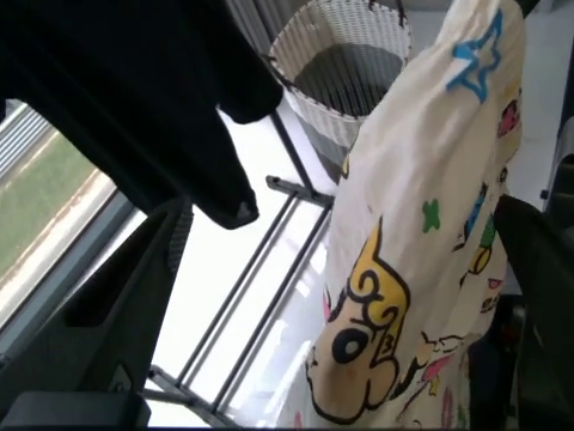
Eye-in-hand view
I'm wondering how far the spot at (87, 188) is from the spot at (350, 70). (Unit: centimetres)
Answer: 105.7 centimetres
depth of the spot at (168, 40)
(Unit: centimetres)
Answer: 55.4 centimetres
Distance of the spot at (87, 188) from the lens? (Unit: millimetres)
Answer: 1513 millimetres
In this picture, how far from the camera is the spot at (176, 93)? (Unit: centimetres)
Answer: 62.9 centimetres
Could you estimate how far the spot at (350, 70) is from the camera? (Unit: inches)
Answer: 51.2 inches
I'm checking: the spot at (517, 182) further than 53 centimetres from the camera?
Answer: yep
